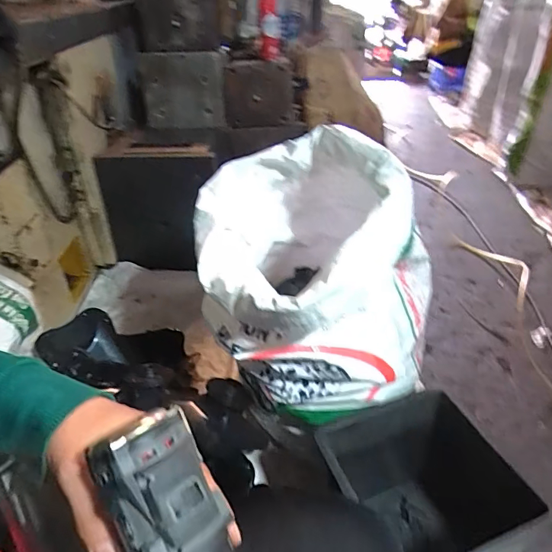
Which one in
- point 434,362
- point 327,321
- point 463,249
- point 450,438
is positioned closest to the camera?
point 327,321

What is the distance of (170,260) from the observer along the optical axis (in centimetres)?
142.2

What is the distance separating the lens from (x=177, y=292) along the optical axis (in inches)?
53.96

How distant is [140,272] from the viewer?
4.744 feet

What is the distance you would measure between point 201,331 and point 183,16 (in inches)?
45.99

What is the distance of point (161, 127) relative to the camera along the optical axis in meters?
1.516

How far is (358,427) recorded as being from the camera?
728mm

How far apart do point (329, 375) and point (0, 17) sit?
922 mm

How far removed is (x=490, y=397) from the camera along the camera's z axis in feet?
3.384

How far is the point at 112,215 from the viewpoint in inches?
54.64

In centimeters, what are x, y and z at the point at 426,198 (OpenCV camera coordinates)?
(69.8, -35.8, 200.2)

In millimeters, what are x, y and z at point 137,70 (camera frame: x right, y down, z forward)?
(-507, -751, 1577)

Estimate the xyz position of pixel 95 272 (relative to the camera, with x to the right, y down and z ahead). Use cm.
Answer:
(-59.8, -1.1, 143.4)

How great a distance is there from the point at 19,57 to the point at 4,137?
178mm

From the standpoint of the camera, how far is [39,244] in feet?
3.556

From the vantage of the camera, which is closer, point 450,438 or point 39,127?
point 450,438

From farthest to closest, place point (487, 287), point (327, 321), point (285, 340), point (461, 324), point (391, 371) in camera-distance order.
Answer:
point (487, 287) → point (461, 324) → point (391, 371) → point (285, 340) → point (327, 321)

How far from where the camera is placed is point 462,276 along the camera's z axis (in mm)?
1483

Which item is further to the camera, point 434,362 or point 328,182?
point 434,362

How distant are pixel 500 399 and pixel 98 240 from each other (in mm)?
1227

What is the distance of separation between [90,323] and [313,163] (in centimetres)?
57.4

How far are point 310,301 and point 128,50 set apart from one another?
1409 millimetres

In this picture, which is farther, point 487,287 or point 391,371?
point 487,287
